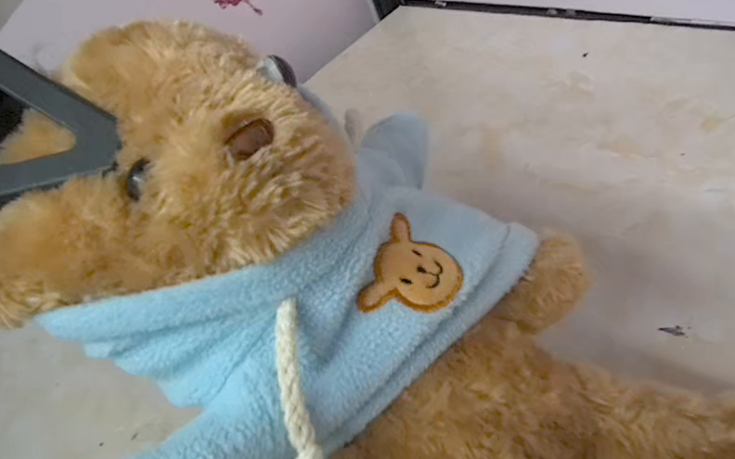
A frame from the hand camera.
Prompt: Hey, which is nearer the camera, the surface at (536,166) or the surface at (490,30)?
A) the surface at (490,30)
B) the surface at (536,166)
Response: B)

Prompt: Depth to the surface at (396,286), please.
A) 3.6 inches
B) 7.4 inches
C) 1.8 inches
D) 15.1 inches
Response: B)

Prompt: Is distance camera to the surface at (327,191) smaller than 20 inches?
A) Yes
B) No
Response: A)

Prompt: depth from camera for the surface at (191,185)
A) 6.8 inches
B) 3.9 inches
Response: A)

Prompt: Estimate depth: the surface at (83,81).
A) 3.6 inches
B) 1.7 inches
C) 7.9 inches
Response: C)

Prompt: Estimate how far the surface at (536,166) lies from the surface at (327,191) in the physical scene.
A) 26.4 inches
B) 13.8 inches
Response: B)

